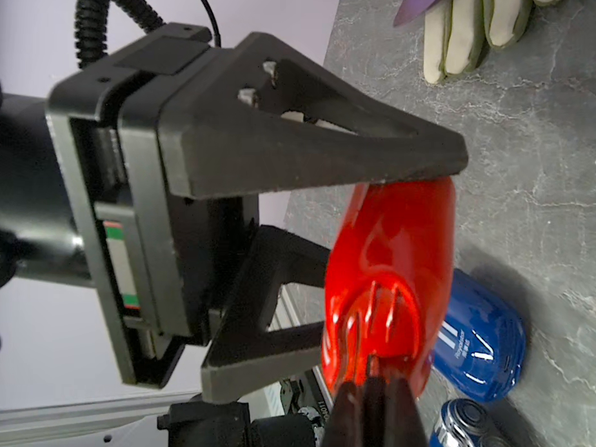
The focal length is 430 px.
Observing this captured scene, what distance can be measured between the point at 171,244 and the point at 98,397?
2.377 ft

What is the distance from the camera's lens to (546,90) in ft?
0.732

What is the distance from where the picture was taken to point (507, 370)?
22.5 cm

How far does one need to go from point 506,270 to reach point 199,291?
0.186m

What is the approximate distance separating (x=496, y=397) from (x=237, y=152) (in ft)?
0.672

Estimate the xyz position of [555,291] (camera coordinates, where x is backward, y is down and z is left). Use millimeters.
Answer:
(-215, 33, -135)

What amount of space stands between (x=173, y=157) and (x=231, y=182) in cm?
1.4

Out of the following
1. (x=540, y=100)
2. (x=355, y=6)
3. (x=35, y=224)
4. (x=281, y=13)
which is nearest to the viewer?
(x=35, y=224)

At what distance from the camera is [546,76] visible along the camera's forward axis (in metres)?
0.223

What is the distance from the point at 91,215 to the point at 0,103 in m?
0.058

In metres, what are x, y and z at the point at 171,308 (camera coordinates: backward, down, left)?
(-0.134, 0.021, 0.034)

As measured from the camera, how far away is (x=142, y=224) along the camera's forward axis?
0.387 feet

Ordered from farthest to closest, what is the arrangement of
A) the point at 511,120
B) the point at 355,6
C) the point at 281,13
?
the point at 281,13, the point at 355,6, the point at 511,120

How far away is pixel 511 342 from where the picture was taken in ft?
0.734

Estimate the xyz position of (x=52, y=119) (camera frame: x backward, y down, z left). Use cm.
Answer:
(-10.6, -2.3, 5.4)

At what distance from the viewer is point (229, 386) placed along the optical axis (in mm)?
148

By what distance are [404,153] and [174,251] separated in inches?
2.56

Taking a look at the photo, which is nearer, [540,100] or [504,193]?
[540,100]

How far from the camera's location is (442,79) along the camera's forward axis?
30.3 centimetres

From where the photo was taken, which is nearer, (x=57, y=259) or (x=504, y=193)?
(x=57, y=259)

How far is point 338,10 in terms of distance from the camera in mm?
509

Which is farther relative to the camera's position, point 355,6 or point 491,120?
point 355,6

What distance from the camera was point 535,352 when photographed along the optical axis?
227mm
